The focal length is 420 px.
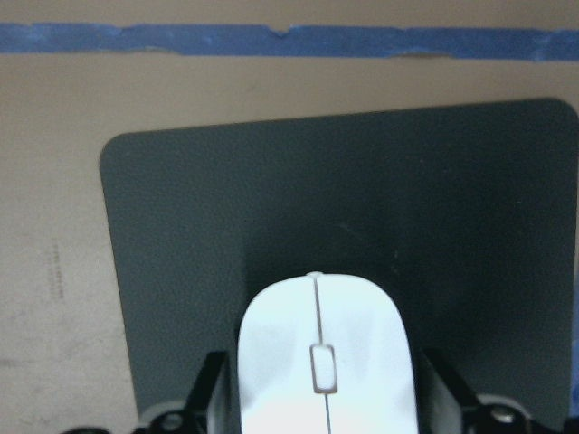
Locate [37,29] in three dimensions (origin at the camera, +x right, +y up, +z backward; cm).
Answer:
(-8.6, 6.4, -14.1)

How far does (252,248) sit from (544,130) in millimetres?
108

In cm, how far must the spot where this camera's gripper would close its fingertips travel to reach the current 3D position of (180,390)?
5.5

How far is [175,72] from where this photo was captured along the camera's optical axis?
0.467 ft

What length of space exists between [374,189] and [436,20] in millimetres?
59

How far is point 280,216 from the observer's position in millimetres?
149

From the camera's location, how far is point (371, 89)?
14.2 cm

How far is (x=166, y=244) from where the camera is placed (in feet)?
0.498

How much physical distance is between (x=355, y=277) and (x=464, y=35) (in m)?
0.087

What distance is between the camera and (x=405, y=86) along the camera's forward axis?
0.463 ft

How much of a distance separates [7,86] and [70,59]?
0.025 m

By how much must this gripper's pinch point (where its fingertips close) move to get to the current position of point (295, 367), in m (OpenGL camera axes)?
(-0.010, 0.009, 0.025)

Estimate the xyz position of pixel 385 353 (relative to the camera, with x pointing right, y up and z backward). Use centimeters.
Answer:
(3.0, -4.4, -13.5)

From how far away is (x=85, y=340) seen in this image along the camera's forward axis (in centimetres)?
16.0

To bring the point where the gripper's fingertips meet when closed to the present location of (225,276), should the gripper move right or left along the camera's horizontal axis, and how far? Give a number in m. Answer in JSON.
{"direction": "left", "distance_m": 0.036}

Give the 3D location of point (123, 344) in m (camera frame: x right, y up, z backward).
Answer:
(-0.064, -0.048, -0.160)

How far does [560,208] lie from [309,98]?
9.5 centimetres

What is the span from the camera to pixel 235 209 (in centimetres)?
14.9

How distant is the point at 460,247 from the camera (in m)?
0.149

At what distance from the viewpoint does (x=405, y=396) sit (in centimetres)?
13.5
